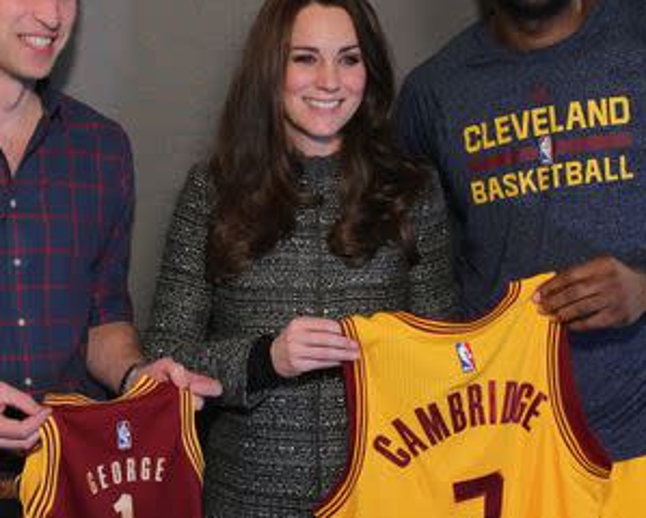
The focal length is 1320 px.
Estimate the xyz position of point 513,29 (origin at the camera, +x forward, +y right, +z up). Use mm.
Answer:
(2338, 327, 396)

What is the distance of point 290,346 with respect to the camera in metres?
1.95

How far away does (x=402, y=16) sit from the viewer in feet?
8.64

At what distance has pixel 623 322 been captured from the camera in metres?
2.05

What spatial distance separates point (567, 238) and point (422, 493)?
0.51m

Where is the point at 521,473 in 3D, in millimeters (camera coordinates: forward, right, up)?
(2047, 307, -333)

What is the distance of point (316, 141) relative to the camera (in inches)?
85.7

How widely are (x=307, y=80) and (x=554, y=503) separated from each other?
0.77 meters

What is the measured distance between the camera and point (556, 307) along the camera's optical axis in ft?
6.64

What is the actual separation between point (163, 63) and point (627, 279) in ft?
3.13

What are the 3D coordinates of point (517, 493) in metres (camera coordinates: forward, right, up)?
(2.04, 0.30, -0.36)

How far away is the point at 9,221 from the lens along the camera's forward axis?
6.57ft

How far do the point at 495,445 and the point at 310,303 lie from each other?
14.5 inches

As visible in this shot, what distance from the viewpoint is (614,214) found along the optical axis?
222cm

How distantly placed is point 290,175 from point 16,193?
0.44 meters

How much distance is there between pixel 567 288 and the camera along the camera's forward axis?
6.59 feet

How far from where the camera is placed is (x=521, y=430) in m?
2.05

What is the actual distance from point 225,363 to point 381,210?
0.36 metres
